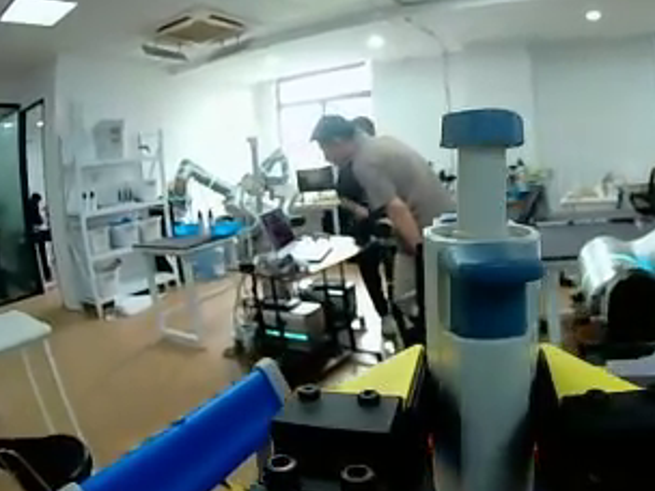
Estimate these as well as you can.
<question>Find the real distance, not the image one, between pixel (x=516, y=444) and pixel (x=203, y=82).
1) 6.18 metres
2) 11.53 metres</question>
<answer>1) 6.18 metres</answer>
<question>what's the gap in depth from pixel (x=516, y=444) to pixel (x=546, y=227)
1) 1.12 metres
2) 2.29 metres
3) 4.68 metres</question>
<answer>2) 2.29 metres</answer>
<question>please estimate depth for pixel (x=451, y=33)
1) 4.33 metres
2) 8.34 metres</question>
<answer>1) 4.33 metres</answer>
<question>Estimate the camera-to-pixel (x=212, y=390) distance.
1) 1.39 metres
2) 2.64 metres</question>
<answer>2) 2.64 metres</answer>
